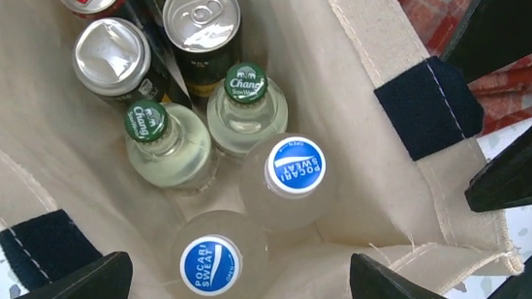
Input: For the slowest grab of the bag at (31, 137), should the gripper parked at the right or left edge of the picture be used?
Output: right
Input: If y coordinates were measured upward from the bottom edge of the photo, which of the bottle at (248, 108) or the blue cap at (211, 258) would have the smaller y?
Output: the blue cap
